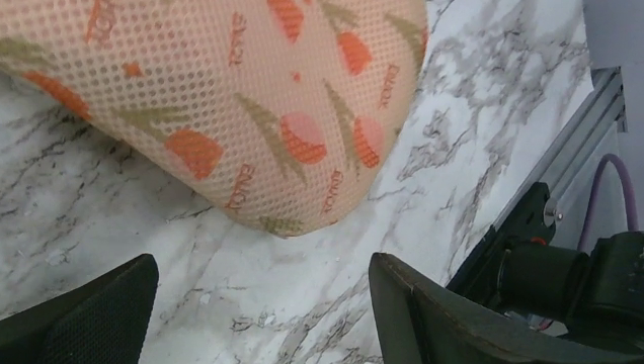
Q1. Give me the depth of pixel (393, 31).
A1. Somewhere near 8.9 inches.

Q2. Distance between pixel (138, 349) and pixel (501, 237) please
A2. It's about 14.2 inches.

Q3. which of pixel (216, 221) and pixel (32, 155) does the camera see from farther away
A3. Pixel (216, 221) is deeper.

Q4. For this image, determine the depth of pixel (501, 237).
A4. 16.1 inches.

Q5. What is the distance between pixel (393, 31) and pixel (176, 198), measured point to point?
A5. It comes to 5.3 inches.

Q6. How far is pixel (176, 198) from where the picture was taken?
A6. Roughly 7.9 inches.

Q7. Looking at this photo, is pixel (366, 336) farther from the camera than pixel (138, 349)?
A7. Yep

